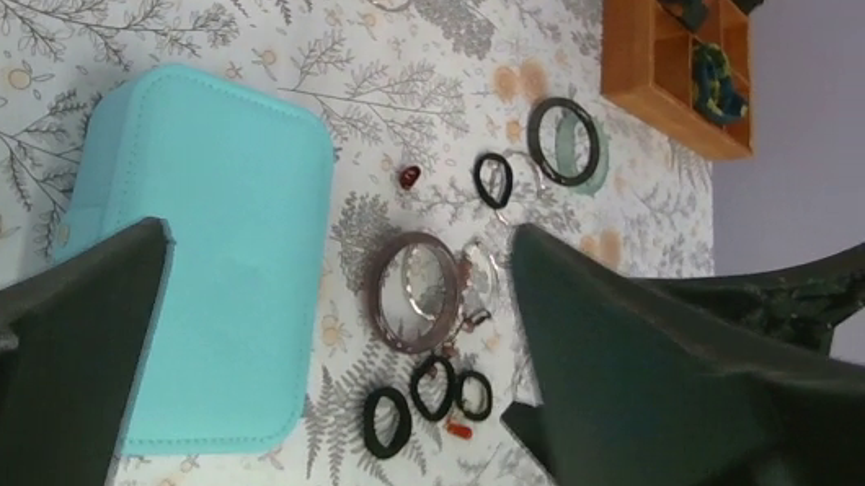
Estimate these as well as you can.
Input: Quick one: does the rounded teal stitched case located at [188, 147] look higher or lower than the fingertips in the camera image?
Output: In the camera image, the rounded teal stitched case located at [188, 147] appears higher than the fingertips.
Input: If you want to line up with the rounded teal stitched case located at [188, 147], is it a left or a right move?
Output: Should be left.
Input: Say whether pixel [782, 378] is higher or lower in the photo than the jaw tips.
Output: In the photo, pixel [782, 378] appears lower than the jaw tips.
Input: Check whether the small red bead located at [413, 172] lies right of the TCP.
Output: yes
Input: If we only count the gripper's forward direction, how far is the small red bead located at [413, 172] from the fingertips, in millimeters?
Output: Looks like 180 millimeters.
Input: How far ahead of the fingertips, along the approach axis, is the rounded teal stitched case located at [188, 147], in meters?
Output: 0.092 meters along the approach axis.
